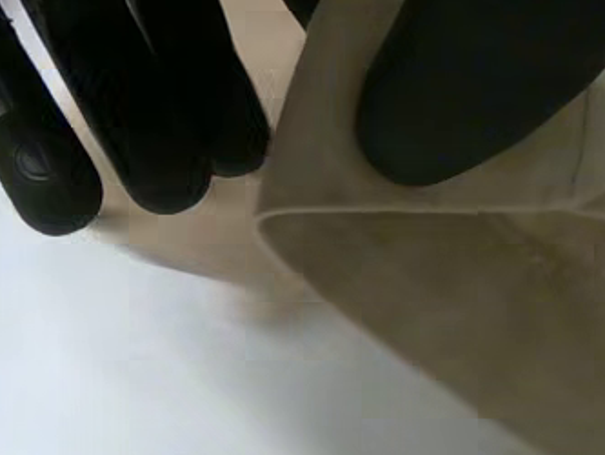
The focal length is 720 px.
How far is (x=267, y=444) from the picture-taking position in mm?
282

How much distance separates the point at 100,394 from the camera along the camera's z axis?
1.162 feet

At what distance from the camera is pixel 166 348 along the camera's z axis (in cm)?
34.0

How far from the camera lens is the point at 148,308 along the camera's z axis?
36.0 centimetres

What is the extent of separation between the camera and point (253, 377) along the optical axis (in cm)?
30.0

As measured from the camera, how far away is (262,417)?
0.289 metres

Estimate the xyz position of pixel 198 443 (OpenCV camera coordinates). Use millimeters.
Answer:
(-45, 92, 303)

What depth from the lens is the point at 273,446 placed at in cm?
28.0

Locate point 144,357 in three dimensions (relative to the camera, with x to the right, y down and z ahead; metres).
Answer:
(-0.078, 0.064, 0.345)

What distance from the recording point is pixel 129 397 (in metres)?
0.340

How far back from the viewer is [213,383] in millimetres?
312

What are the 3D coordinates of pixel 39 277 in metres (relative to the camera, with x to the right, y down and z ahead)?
(-0.166, 0.032, 0.437)

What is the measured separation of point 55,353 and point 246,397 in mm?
149
